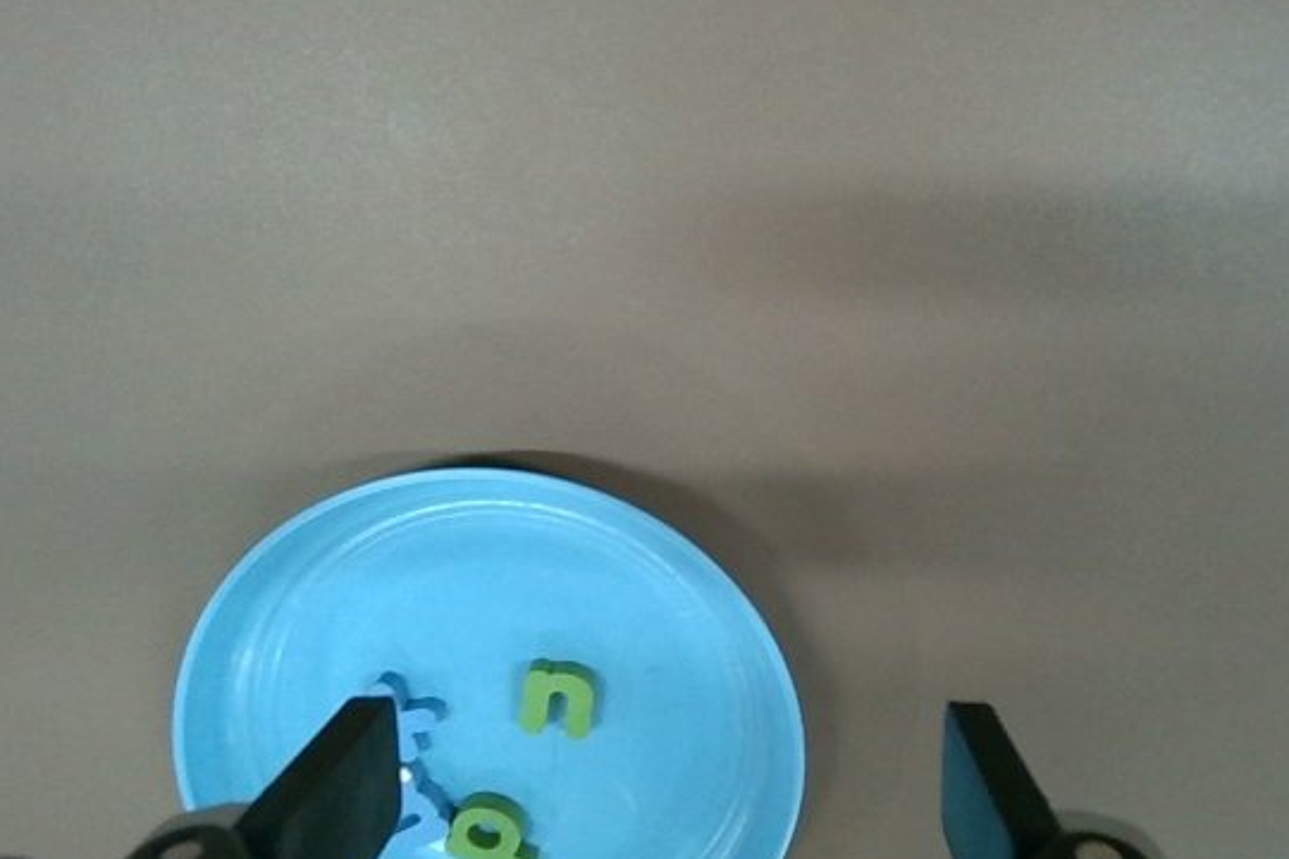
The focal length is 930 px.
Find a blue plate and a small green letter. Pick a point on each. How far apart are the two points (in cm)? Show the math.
Blue plate: at (452, 578), depth ~ 30.0 cm
Small green letter: at (554, 678), depth ~ 29.9 cm
Offset across the image ~ 4.7 cm
Depth offset = 30.0 - 29.9 = 0.1 cm
Distance = sqrt(offset across the image**2 + depth offset**2) = sqrt(4.7**2 + 0.1**2) = 4.7 cm
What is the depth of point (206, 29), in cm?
26.4
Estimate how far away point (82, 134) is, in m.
0.270
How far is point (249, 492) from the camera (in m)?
0.297
